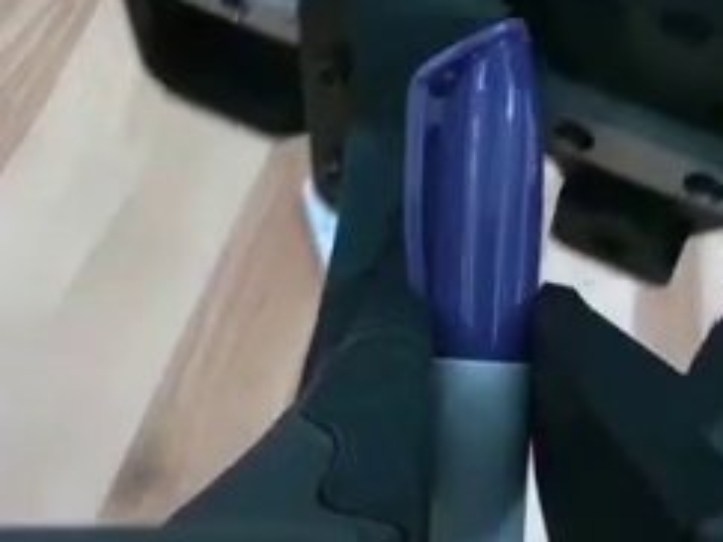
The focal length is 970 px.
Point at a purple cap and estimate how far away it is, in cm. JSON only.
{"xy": [477, 159], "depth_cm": 10.2}
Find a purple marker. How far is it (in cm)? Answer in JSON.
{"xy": [477, 84], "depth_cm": 10.4}
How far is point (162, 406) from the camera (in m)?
0.328
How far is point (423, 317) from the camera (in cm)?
9.6
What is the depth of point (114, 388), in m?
0.326
